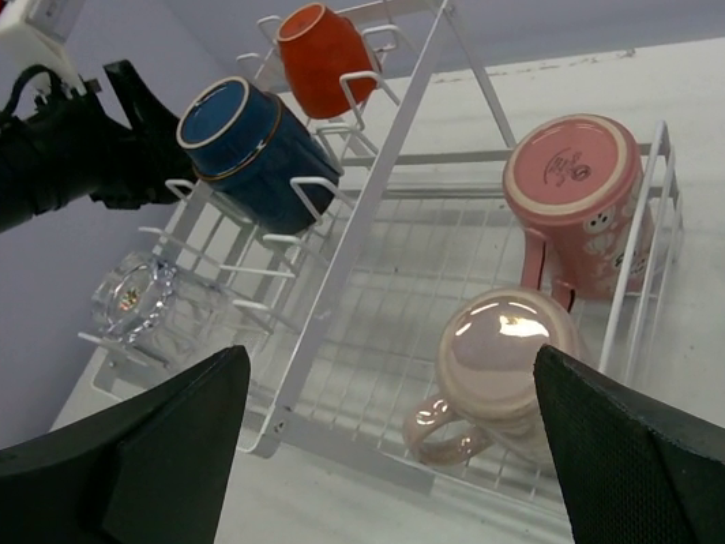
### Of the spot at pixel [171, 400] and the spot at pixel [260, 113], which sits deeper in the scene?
the spot at pixel [260, 113]

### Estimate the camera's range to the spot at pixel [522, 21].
0.638 m

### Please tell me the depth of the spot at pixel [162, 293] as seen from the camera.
0.273 m

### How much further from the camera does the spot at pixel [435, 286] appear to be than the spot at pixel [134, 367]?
0.171 m

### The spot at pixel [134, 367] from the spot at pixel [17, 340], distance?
0.524 m

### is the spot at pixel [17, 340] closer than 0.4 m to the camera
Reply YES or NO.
NO

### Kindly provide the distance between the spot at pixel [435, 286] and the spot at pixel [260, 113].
0.295 m

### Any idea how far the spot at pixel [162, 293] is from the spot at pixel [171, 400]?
0.182 m

